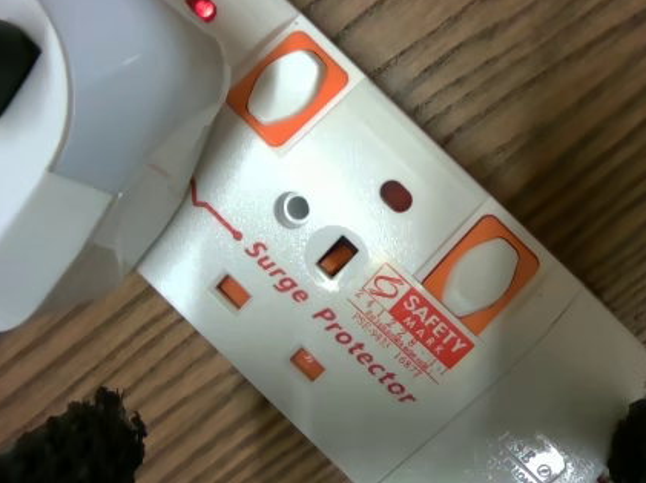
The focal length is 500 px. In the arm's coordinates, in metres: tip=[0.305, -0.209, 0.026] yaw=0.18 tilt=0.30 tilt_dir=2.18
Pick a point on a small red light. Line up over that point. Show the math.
Small red light: at (201, 5)
Where the gripper would land: (388, 403)
Gap right in the image: about -0.037 m
Gap up in the image: about 0.080 m
Image right, in the arm's axes = (cos(yaw), sin(yaw)) = (cos(0.18), sin(0.18)) = (0.984, 0.179)
Image up, in the arm's axes = (-sin(yaw), cos(yaw)) = (-0.179, 0.984)
Move = gap right * image right + gap up * image up = -0.037 * (0.984, 0.179) + 0.080 * (-0.179, 0.984) = (-0.051, 0.072) m
Target = tip + move = (0.305, -0.209) + (-0.051, 0.072) = (0.254, -0.137) m
Distance to move = sqrt((-0.051)^2 + 0.072^2) = 0.088 m
Lined up to begin with (within 0.02 m)? 0.088 >= 0.02, so no
